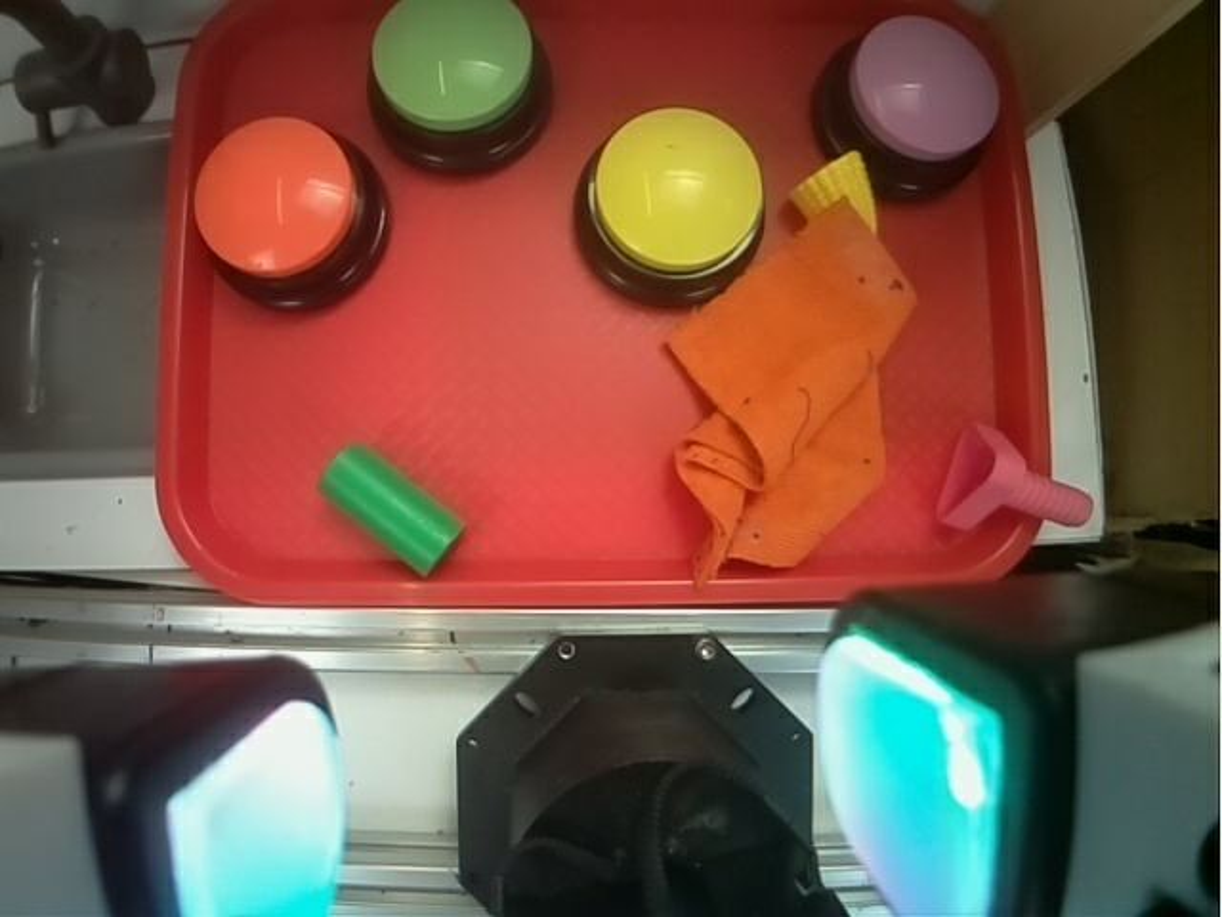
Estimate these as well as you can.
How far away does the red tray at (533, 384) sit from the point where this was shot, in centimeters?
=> 28.6
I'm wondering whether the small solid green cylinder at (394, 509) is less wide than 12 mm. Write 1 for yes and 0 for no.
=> 0
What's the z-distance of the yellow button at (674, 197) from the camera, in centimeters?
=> 25.1
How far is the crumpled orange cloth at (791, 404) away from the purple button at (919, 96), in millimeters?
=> 150
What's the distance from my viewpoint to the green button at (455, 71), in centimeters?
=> 25.5
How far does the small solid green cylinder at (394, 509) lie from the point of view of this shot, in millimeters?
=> 257
